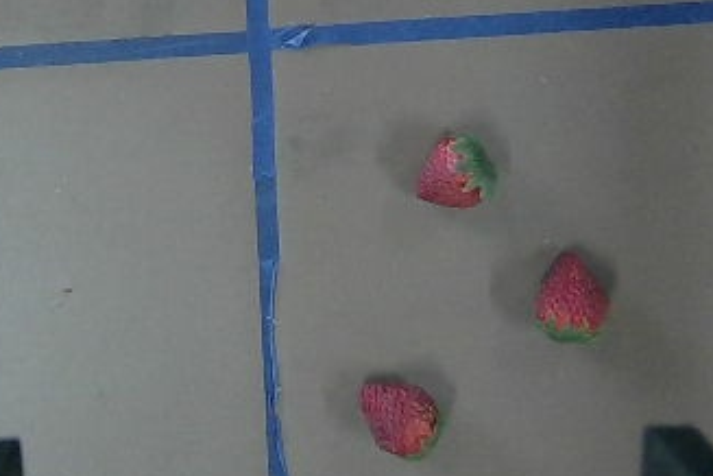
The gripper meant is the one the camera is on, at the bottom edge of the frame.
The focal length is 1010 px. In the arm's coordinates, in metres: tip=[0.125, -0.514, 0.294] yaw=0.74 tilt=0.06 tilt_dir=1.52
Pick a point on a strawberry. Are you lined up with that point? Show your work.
Strawberry: at (456, 175)
Where the gripper would land: (257, 176)
Error right in the image ≈ 0.085 m
Error up in the image ≈ 0.002 m
Image right, in the arm's axes = (cos(yaw), sin(yaw)) = (cos(0.74), sin(0.74)) = (0.738, 0.674)
Image up, in the arm's axes = (-sin(yaw), cos(yaw)) = (-0.674, 0.738)
Move = error right × image right + error up × image up = 0.085 × (0.738, 0.674) + 0.002 × (-0.674, 0.738) = (0.061, 0.059) m
Target = tip + move = (0.125, -0.514) + (0.061, 0.059) = (0.186, -0.455) m
Distance to move = √(0.061² + 0.059²) = 0.085 m
Lined up (within 0.02 m)? 0.085 ≥ 0.02, so no
